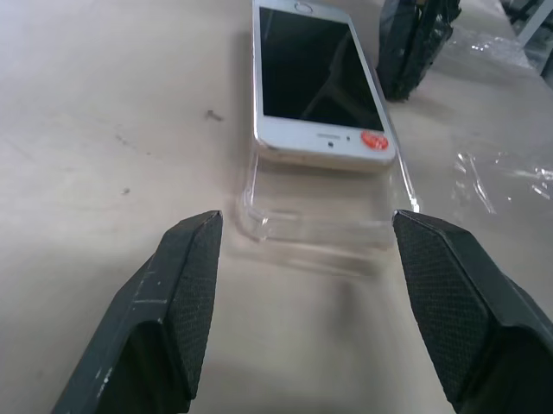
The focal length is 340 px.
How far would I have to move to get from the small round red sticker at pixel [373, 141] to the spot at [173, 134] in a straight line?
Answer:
7.5 centimetres.
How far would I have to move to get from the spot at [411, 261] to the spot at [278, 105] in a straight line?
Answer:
7.3 centimetres.
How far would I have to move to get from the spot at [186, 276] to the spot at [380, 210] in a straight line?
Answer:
8.6 centimetres.
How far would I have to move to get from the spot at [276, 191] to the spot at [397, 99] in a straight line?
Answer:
9.3 centimetres.
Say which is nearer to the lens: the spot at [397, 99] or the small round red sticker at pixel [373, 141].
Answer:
The small round red sticker at pixel [373, 141].
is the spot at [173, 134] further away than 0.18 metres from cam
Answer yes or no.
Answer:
No.
